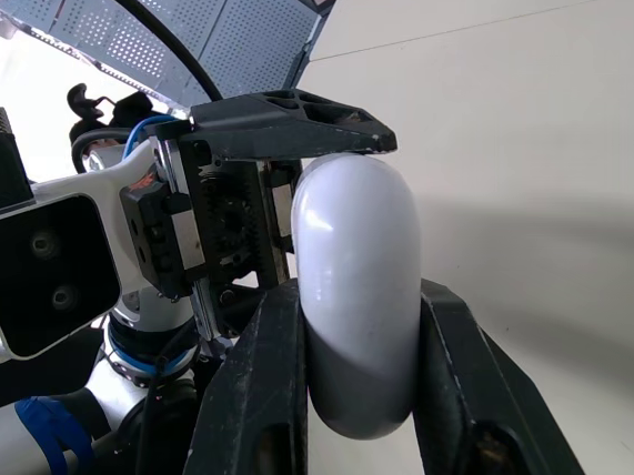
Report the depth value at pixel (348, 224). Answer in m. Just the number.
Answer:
0.068
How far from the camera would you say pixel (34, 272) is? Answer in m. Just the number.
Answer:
0.130
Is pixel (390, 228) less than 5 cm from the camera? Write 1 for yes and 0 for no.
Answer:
0
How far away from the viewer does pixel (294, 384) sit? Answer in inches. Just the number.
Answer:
2.4
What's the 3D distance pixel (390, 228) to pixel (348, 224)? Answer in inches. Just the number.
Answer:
0.3
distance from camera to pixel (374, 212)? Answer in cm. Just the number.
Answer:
6.8
